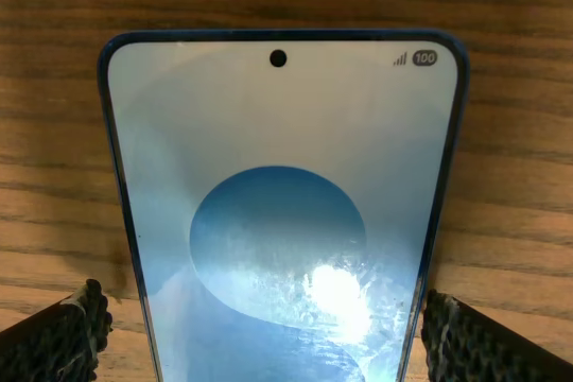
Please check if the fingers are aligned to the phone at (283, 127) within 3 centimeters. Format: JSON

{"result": false}

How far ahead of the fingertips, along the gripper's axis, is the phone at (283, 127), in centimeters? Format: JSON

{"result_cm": 0.5}

